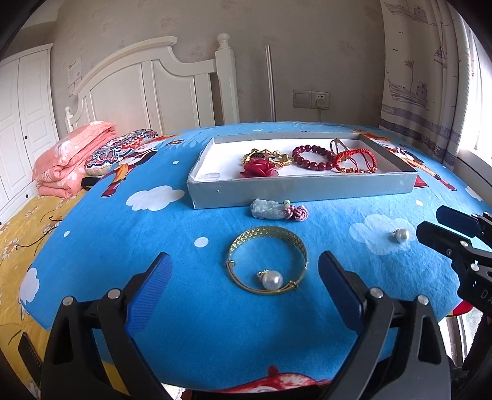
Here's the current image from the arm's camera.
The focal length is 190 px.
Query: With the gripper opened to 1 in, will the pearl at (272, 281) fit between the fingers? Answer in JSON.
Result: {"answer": true}
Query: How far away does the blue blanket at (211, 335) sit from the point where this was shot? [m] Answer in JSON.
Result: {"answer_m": 0.092}
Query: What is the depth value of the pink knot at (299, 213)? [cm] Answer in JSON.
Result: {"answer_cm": 16.5}
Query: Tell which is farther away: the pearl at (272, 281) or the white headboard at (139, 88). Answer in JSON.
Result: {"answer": "white headboard"}
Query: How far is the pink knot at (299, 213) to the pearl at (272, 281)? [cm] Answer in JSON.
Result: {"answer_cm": 7.3}
